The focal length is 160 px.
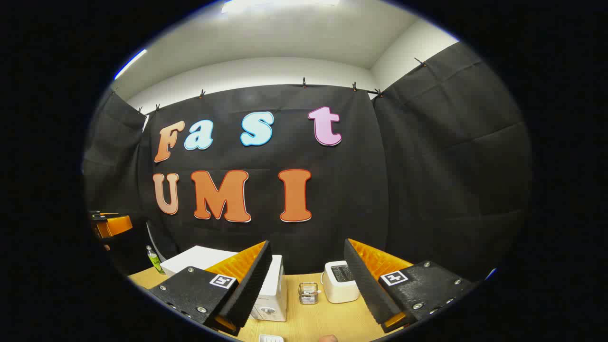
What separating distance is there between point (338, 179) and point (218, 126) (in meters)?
0.749

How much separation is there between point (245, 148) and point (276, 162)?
0.187 metres

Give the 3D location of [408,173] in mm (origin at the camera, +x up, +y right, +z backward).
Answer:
(6, 564, -691)

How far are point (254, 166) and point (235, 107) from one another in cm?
45.1

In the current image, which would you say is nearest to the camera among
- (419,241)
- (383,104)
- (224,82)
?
(419,241)

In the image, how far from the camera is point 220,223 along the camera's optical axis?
2.148 feet

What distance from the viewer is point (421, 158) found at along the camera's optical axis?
0.614 meters

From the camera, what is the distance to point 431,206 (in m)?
0.530

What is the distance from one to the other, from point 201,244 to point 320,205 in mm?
727

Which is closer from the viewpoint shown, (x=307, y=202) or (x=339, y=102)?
(x=307, y=202)

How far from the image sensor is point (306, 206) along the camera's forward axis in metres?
0.720

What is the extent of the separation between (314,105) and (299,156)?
1.262ft

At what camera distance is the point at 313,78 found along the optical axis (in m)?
1.452

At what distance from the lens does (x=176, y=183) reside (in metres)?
0.647

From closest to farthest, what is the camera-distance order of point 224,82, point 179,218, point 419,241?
point 419,241, point 179,218, point 224,82

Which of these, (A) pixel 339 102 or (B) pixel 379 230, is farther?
(A) pixel 339 102

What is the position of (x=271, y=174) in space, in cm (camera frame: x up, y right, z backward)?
(0.0, -16.3, -72.2)

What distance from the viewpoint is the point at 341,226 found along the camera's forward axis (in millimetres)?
726

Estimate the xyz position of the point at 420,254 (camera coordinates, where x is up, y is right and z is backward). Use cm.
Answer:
(-46.3, 59.1, -50.3)

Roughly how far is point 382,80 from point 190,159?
2333 mm

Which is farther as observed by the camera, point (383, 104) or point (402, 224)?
point (383, 104)

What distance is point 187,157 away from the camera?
2.226ft

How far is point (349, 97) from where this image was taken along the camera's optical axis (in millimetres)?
889
